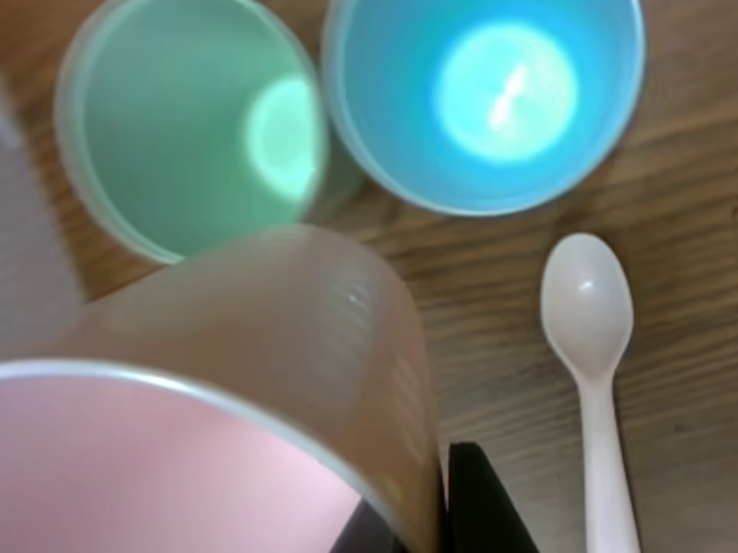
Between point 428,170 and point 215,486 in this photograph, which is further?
point 428,170

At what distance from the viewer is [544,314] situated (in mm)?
222

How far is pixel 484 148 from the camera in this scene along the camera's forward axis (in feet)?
0.73

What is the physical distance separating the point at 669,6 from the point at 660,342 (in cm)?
12.0

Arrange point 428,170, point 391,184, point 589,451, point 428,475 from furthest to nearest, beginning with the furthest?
point 589,451 → point 428,170 → point 391,184 → point 428,475

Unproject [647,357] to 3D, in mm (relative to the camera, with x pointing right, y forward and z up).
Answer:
(105, 220, -31)

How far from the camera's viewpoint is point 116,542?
115 millimetres

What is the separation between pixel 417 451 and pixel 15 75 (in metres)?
0.28

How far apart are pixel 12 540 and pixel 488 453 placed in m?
0.18

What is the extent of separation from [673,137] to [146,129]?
177 mm

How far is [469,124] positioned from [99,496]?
0.17m

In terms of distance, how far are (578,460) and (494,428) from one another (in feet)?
0.12

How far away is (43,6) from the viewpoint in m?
0.27

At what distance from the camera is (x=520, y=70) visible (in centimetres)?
21.5

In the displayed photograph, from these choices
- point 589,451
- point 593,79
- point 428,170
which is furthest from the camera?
point 589,451

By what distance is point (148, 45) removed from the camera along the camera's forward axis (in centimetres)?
18.1

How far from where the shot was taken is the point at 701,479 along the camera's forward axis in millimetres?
221

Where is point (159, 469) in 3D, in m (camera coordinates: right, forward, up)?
(-0.040, 0.122, -0.037)

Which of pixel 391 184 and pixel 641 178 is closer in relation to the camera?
pixel 391 184

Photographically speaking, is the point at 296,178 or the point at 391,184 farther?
the point at 296,178

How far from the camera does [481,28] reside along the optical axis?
0.22m

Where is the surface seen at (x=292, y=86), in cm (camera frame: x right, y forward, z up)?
(-3.0, 24.3, 7.6)

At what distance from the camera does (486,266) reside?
0.23m
